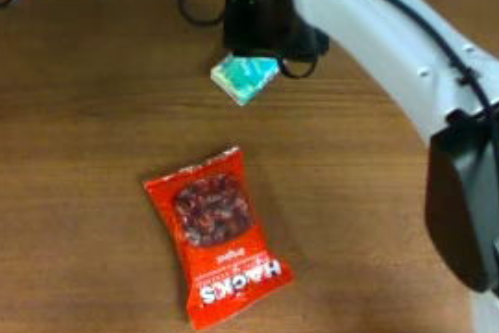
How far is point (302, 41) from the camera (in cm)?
80.2
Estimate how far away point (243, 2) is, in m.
0.811
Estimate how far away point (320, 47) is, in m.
0.801
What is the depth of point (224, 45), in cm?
79.9
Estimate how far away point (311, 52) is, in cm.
79.9
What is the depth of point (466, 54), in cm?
52.9
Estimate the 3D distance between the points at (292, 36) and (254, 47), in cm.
4.4
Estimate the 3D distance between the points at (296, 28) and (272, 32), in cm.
2.3
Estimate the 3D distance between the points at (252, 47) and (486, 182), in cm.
34.2
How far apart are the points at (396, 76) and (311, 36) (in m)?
0.250
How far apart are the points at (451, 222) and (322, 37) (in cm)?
30.9
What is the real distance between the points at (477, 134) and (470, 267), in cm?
9.7
